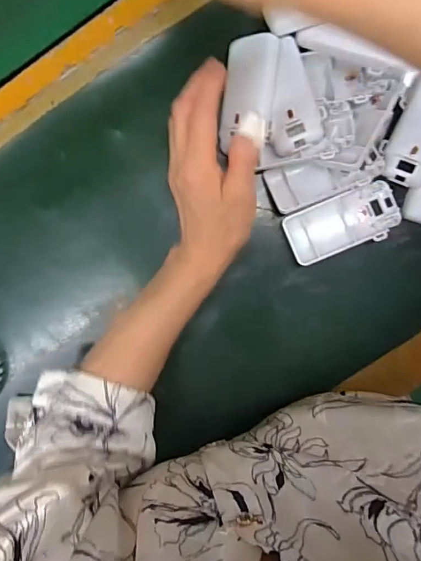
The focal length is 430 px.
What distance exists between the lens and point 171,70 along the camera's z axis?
36.8cm

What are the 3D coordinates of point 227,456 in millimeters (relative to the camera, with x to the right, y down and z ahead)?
(13, 135, 332)

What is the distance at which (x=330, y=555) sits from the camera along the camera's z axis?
227mm

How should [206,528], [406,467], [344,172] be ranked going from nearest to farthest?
[406,467], [206,528], [344,172]

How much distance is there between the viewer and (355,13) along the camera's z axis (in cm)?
23.4

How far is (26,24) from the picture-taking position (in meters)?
0.413

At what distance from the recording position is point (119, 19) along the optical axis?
369 mm

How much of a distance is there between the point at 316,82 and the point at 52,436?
13.70 inches

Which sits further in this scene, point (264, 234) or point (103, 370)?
point (264, 234)

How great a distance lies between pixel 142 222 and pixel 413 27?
253mm

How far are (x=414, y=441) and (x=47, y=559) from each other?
0.224m

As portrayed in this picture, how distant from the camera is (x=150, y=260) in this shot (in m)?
0.405

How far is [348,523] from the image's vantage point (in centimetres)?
23.8

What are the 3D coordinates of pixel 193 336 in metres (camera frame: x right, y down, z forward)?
(-0.016, 0.053, 0.406)

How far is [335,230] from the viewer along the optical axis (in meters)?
0.386

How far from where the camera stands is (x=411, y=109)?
35.9cm

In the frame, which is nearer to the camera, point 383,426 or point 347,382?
point 383,426

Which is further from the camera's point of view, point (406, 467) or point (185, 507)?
point (185, 507)

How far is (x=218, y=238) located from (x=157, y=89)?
0.156 meters

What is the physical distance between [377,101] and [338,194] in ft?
0.269

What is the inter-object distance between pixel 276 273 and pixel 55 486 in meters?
0.242

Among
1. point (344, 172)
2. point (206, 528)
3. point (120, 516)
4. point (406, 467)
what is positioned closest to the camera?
point (406, 467)

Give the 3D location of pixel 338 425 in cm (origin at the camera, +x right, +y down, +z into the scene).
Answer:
(8.9, 10.0, 30.0)
